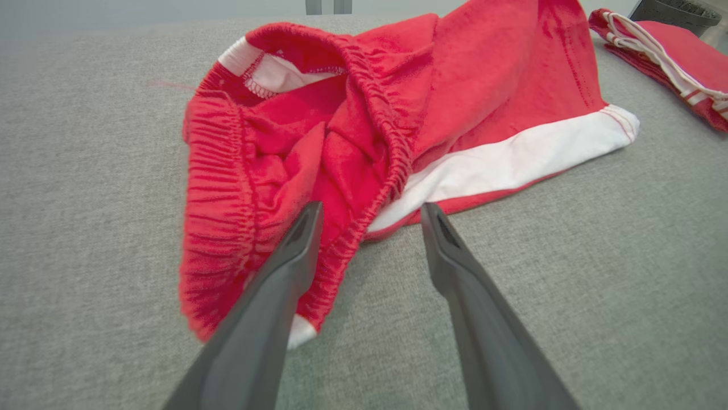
The estimated depth of the garment at (398,114) from the camera is five inches.
The distance from the point at (345,339) to the garment at (398,114) is four inches.
Along the camera's viewing axis, the point at (427,380) is four inches out.
Weighing the point at (121,52) against the point at (392,97) for camera distance, the nearer is the point at (392,97).
Of the point at (345,339) and the point at (575,23), nearest the camera position is the point at (345,339).
The actual distance between the point at (392,97) and the point at (85,78) is close to nine inches.
Of the two, the point at (62,295) and the point at (85,78), the one nearest the camera is the point at (62,295).
